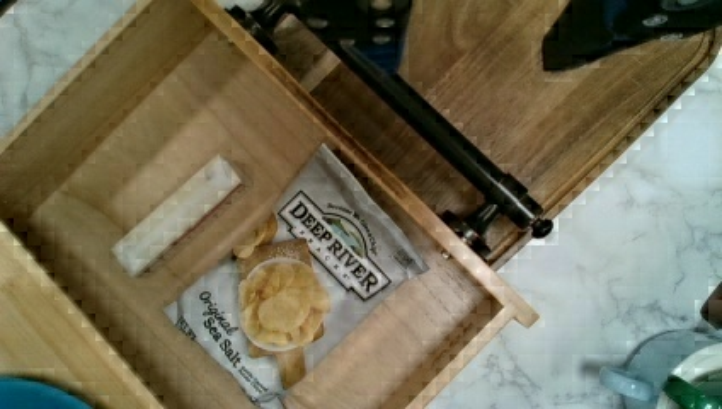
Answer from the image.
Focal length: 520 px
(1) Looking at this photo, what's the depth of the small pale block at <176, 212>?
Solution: about 0.412 m
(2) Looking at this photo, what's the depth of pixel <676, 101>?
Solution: about 0.444 m
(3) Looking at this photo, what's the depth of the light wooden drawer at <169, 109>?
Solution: about 0.457 m
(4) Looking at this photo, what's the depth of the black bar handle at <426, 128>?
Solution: about 0.383 m
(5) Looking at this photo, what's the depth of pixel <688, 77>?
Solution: about 0.436 m
